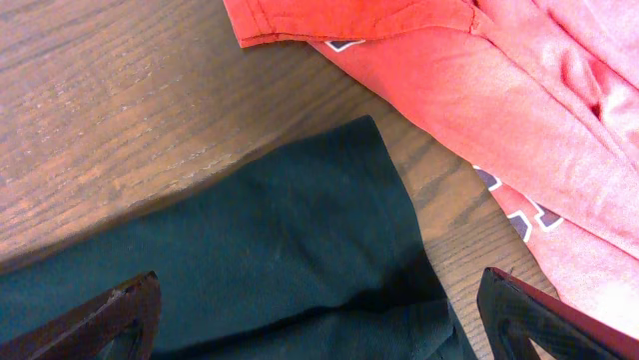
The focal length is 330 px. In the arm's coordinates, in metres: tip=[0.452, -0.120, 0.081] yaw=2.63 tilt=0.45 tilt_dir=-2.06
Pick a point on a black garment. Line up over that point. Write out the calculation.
Black garment: pixel (285, 255)
Spot straight below the gripper: (318, 246)
Offset right in the picture ≈ -0.019 m
Offset up in the picture ≈ -0.005 m
Picture right, in the arm's axes = (cos(yaw), sin(yaw)) = (cos(2.63), sin(2.63)) = (-0.872, 0.490)
Picture up, in the arm's axes = (-sin(yaw), cos(yaw)) = (-0.490, -0.872)
Move = offset right * picture right + offset up * picture up = -0.019 * (-0.872, 0.490) + (-0.005) * (-0.490, -0.872) = (0.019, -0.005) m
New position = tip + move = (0.452, -0.120) + (0.019, -0.005) = (0.471, -0.125) m
Length of the move = sqrt(0.019^2 + (-0.005)^2) = 0.01965 m
Lined up before the move (within 0.02 m)? 0.01965 < 0.02, so yes
